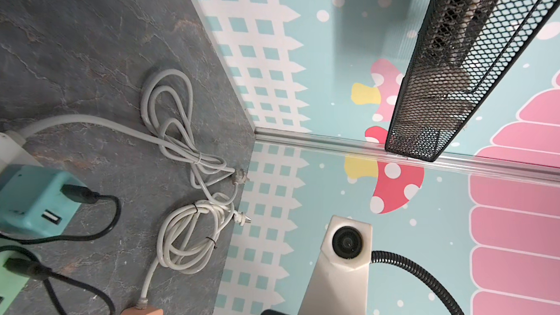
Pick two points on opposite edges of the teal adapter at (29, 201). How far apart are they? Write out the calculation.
True size ≈ 4.4 cm
Edge pixels: (24, 234), (36, 166)
Apparent size = √((36 - 24)² + (234 - 166)²) = 69 px
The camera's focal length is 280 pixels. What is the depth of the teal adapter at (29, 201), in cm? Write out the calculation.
Depth = focal length × true size / apparent size = 280 × 4.4 / 69 = 17.9 cm
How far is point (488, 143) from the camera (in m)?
0.722
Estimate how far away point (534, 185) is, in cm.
77.6
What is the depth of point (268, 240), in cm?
77.0
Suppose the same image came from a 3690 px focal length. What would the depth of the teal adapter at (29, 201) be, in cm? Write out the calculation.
Depth = focal length × true size / apparent size = 3690 × 4.4 / 69 = 235.3 cm
